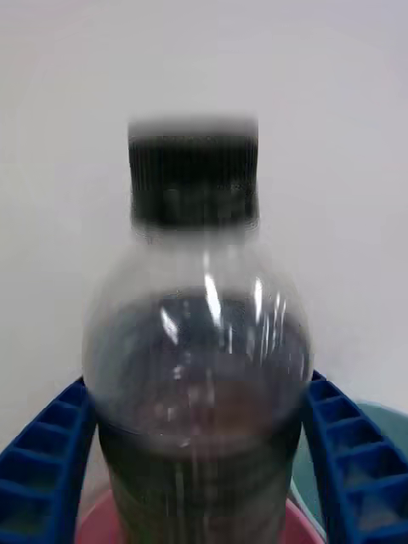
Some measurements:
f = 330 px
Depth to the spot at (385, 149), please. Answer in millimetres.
246
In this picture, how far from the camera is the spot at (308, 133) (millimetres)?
226
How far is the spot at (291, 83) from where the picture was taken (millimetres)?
213
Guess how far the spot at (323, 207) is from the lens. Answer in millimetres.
244
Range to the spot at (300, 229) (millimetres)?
244
